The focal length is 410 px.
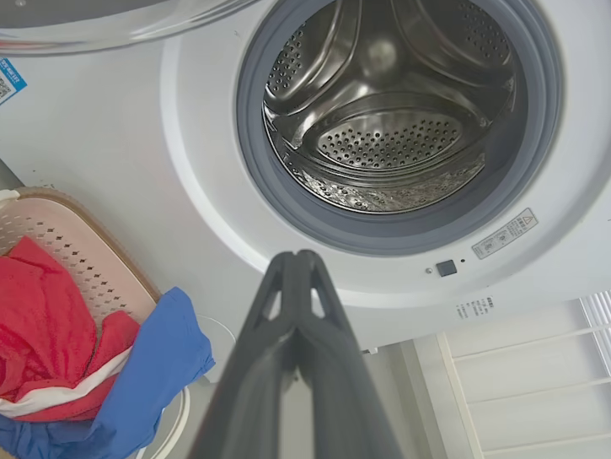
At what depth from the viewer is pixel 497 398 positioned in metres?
1.790

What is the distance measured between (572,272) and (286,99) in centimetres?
58.3

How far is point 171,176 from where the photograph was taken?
0.504 metres

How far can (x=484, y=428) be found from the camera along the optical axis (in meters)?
1.792

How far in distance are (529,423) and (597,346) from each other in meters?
0.427

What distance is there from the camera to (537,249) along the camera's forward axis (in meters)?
0.498

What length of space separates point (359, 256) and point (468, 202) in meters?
0.154

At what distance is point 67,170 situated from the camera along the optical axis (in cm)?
52.2

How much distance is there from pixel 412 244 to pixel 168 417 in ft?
1.243

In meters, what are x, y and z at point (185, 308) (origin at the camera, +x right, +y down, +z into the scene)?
(-0.150, 0.099, 0.517)

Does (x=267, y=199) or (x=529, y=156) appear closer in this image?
(x=529, y=156)

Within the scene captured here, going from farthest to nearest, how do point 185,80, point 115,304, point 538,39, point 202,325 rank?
point 202,325, point 115,304, point 185,80, point 538,39

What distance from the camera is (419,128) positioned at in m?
0.826

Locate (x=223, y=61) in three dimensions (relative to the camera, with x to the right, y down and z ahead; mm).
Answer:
(-87, -177, 440)

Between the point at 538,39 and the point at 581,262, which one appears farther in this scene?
the point at 581,262

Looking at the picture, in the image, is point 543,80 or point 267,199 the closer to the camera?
point 543,80

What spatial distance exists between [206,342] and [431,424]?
170.0cm

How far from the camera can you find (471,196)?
0.503 m

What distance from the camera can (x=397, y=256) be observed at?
55.1 cm

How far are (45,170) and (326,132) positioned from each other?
51.6 cm

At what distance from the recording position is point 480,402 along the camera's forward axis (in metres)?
1.825

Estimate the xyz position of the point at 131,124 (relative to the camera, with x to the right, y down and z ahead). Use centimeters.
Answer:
(-19.9, -11.9, 47.4)

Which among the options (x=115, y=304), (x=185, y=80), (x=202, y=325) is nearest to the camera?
(x=185, y=80)
